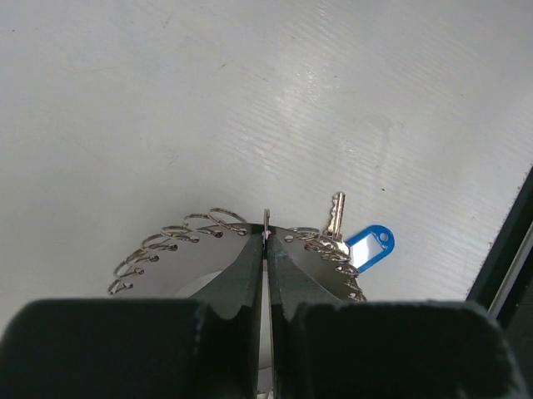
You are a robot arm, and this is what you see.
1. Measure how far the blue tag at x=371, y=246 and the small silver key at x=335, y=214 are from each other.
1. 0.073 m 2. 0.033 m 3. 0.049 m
2.
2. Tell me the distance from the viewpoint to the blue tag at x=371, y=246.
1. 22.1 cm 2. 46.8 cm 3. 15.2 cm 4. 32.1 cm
1.
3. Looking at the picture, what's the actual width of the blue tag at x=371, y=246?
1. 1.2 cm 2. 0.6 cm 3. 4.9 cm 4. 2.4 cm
4.
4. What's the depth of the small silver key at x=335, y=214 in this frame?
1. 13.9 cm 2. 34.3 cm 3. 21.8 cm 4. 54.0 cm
3.
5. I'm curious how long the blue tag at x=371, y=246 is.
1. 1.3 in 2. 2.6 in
1.
